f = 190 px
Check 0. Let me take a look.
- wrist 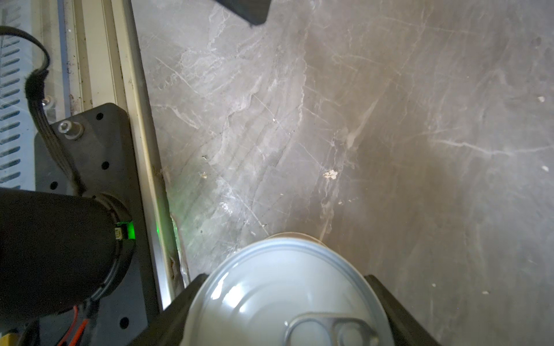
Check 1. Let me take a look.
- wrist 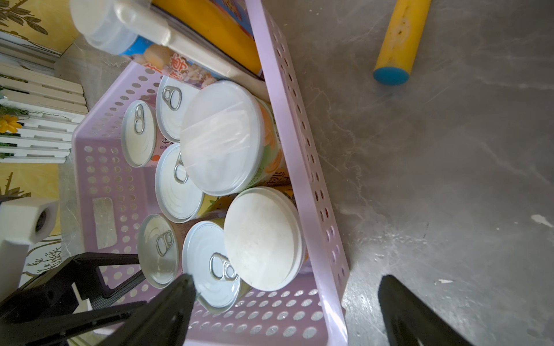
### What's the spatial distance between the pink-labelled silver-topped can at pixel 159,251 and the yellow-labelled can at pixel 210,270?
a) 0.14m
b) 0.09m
b) 0.09m

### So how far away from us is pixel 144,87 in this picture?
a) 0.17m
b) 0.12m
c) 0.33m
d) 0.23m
d) 0.23m

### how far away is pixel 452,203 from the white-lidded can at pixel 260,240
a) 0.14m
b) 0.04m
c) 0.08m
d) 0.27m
a) 0.14m

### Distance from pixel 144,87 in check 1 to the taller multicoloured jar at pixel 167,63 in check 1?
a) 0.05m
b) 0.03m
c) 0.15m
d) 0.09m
c) 0.15m

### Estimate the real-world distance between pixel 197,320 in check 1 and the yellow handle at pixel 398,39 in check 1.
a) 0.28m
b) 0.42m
a) 0.28m

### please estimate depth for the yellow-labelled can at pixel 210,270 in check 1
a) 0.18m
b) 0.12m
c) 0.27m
a) 0.18m

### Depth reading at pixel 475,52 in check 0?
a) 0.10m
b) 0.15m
b) 0.15m

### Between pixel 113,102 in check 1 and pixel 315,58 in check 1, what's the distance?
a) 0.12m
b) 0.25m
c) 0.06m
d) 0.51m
b) 0.25m

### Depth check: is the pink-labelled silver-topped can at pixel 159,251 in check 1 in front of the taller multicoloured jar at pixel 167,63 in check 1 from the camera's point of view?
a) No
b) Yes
a) No

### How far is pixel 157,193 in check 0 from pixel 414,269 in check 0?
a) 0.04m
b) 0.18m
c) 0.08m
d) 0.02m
b) 0.18m

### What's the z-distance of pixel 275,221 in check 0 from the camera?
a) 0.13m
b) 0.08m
a) 0.13m

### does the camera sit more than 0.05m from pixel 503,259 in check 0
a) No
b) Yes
b) Yes

